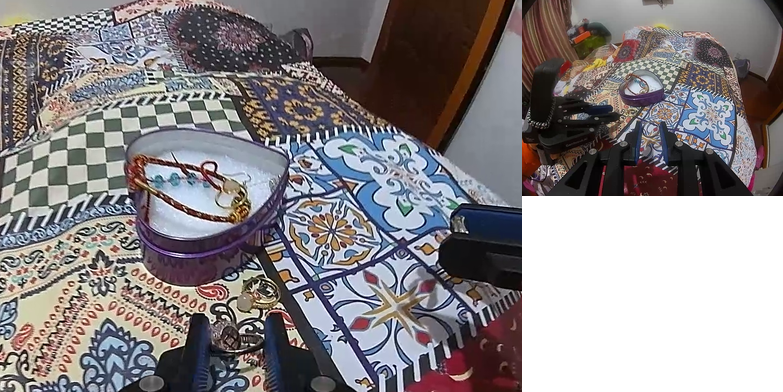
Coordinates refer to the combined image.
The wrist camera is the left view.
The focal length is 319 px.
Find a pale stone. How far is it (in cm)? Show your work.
Position in the image: (259, 296)
Endpoints: (239, 295), (278, 292)
Span in pixels = sqrt((278 - 239)^2 + (295 - 292)^2) = 39 px
Physical span ≈ 2.1 cm
Depth = focal length * physical span / span in pixels = 319 * 2.1 / 39 = 17.2 cm
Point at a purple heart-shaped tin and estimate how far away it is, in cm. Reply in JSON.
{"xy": [186, 262], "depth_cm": 14.9}
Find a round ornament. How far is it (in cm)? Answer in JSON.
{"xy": [233, 340], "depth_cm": 14.3}
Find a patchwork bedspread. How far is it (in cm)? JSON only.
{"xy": [394, 200], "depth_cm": 21.2}
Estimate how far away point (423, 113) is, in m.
1.543
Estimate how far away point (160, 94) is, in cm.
26.2
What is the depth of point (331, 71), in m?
1.779
